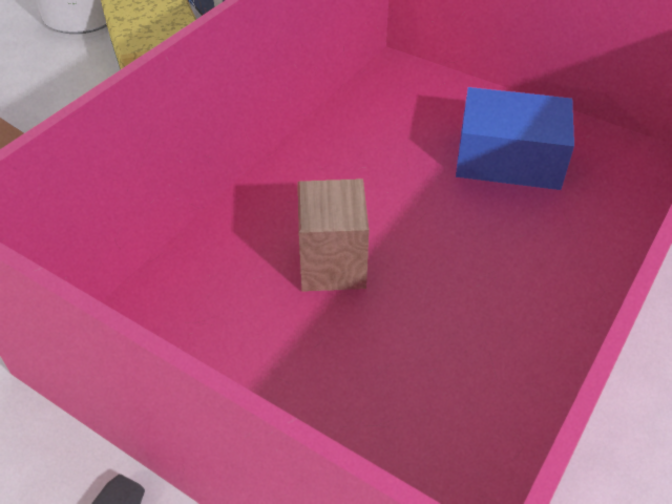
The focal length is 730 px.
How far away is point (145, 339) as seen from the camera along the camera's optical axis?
0.814 ft

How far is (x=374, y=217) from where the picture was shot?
455mm

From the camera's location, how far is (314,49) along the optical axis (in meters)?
0.496

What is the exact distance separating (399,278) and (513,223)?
8.6 centimetres

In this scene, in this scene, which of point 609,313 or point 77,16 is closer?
point 609,313

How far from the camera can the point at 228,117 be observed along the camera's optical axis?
44.2cm

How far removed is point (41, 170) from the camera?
33.4cm

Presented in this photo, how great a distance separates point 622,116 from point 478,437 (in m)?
0.277

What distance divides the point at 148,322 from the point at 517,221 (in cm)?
22.9

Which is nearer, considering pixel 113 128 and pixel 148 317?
pixel 113 128

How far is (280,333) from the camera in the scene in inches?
15.53

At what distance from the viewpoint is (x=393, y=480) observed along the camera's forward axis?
8.41 inches

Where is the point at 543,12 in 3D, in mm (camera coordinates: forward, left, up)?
(495, -141, 163)

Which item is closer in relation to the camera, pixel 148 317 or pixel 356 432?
pixel 356 432

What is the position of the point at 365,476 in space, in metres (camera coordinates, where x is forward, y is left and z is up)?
(0.215, -0.009, -0.066)

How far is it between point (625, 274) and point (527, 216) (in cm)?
6.8

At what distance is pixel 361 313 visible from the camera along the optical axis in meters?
0.404
